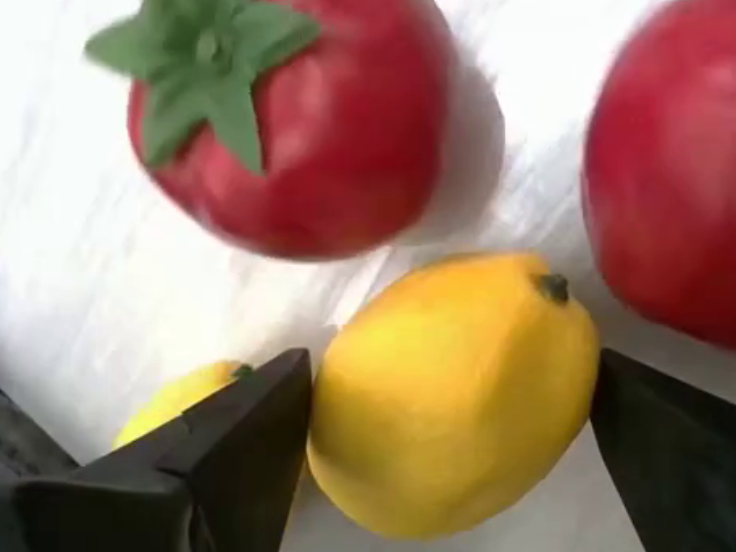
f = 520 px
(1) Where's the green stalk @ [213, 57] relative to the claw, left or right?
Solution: left
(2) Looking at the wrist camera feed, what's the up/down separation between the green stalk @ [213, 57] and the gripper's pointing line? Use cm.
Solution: up by 6.1 cm
